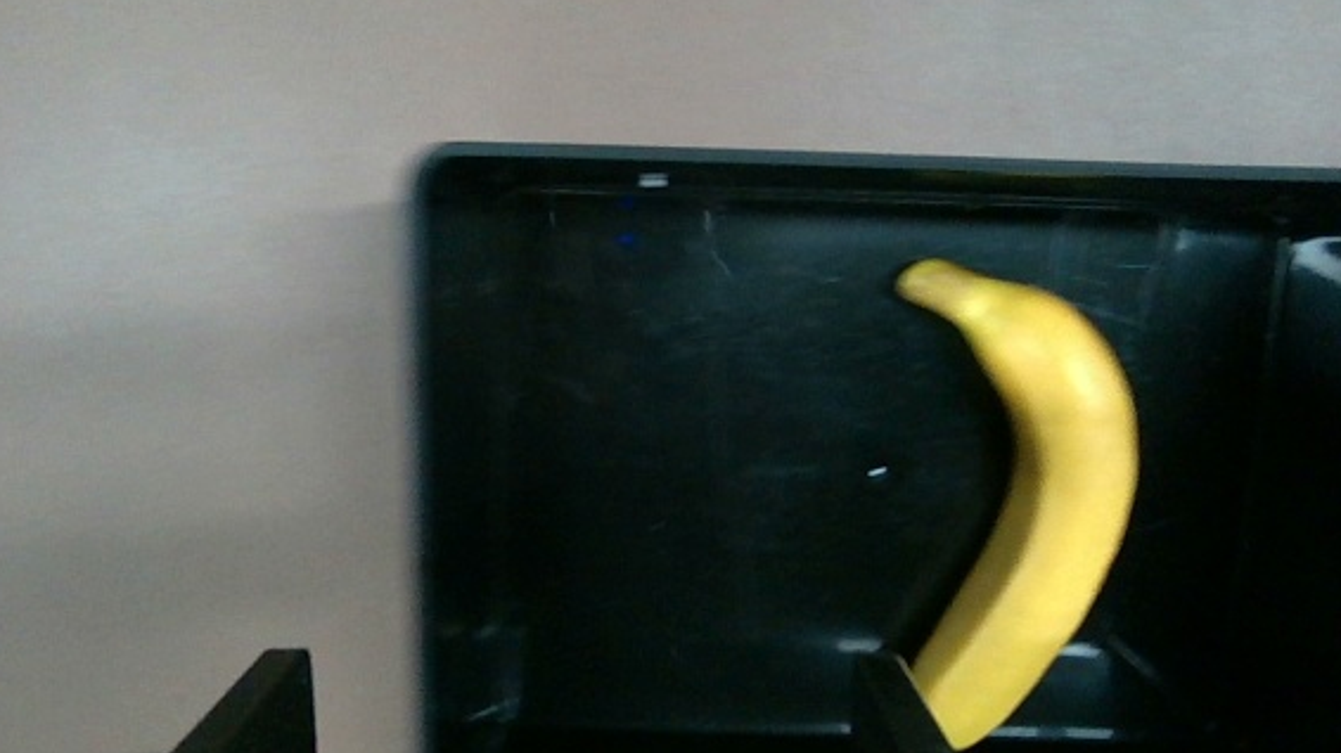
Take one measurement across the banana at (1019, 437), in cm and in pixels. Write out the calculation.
True size ~ 15.1 cm
Endpoints: (1013, 284), (1031, 691)
Size in the image = sqrt((1031 - 1013)**2 + (691 - 284)**2) = 407 px
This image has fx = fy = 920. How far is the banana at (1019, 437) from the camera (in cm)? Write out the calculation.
Depth = focal length * true size / size in the image = 920 * 15.1 / 407 = 34.1 cm
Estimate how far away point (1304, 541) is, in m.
0.34
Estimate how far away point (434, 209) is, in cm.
25.9
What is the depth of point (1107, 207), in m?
0.34
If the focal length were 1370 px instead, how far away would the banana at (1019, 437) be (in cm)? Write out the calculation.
Depth = focal length * true size / size in the image = 1370 * 15.1 / 407 = 50.8 cm
